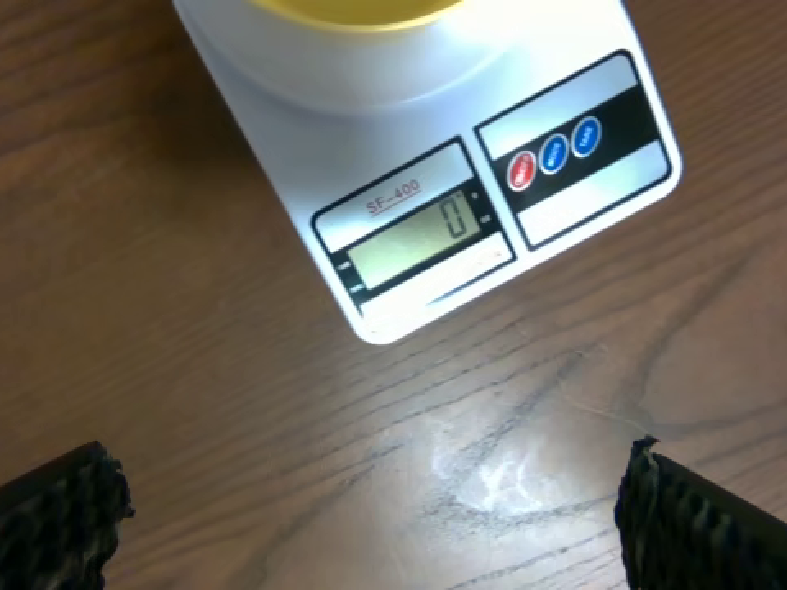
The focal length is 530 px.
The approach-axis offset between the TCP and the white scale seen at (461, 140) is 141mm.
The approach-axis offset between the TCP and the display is 133mm.
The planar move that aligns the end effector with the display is 27mm right and 3mm up.
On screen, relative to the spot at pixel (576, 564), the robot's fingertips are higher.
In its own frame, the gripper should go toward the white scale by 33mm right and 36mm up.
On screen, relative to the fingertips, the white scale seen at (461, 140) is higher.
